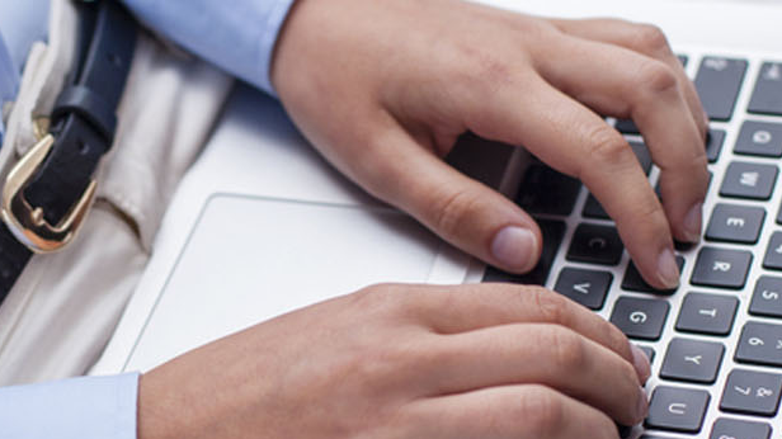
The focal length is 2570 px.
**Question:** From this vantage point, how far off is the trackpad near 281,267?
**Answer:** 659 mm.

